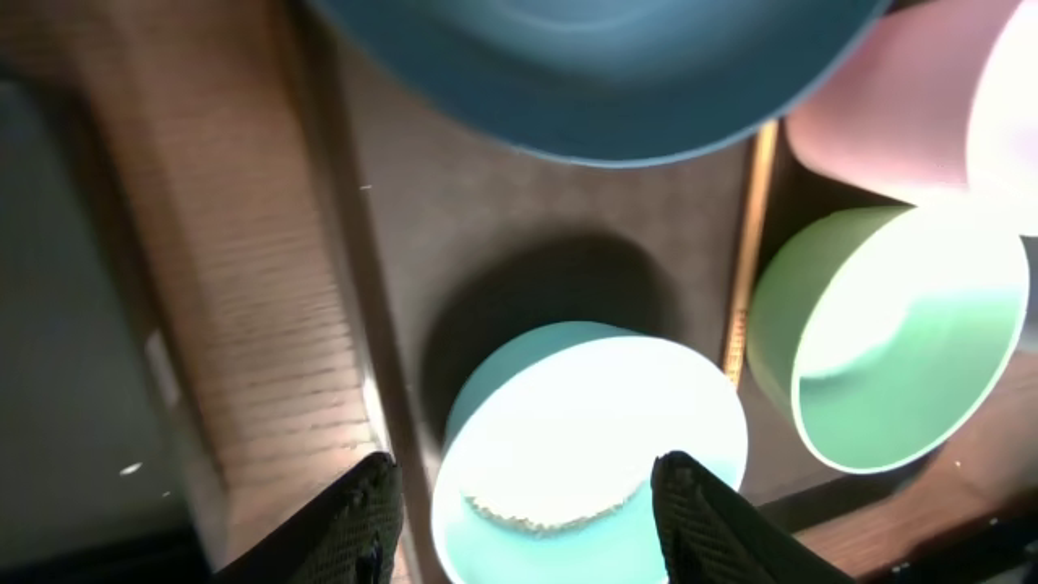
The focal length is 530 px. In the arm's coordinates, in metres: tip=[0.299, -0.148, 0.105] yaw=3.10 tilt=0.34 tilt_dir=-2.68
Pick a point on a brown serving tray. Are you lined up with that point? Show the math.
Brown serving tray: at (495, 242)
Spot straight below the gripper: (430, 299)
Offset right in the picture: about 0.025 m
Offset up in the picture: about 0.021 m
Picture right, in the arm's axes = (cos(yaw), sin(yaw)) = (cos(3.10), sin(3.10)) = (-0.999, 0.042)
Picture up, in the arm's axes = (-sin(yaw), cos(yaw)) = (-0.042, -0.999)
Move = offset right * picture right + offset up * picture up = 0.025 * (-0.999, 0.042) + 0.021 * (-0.042, -0.999) = (-0.026, -0.020) m
New position = tip + move = (0.299, -0.148) + (-0.026, -0.020) = (0.273, -0.168) m
Length of the move = sqrt((-0.026)^2 + (-0.020)^2) = 0.033 m
Lined up (within 0.02 m)? 0.033 >= 0.02, so no
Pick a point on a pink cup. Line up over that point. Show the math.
Pink cup: at (917, 127)
Spot straight below the gripper: (430, 299)
Offset right in the picture: about 0.137 m
Offset up in the picture: about 0.064 m
Picture right, in the arm's axes = (cos(yaw), sin(yaw)) = (cos(3.10), sin(3.10)) = (-0.999, 0.042)
Picture up, in the arm's axes = (-sin(yaw), cos(yaw)) = (-0.042, -0.999)
Move = offset right * picture right + offset up * picture up = 0.137 * (-0.999, 0.042) + 0.064 * (-0.042, -0.999) = (-0.140, -0.058) m
New position = tip + move = (0.299, -0.148) + (-0.140, -0.058) = (0.159, -0.206) m
Length of the move = sqrt((-0.140)^2 + (-0.058)^2) = 0.152 m
Lined up already (within 0.02 m)? 0.152 >= 0.02, so no
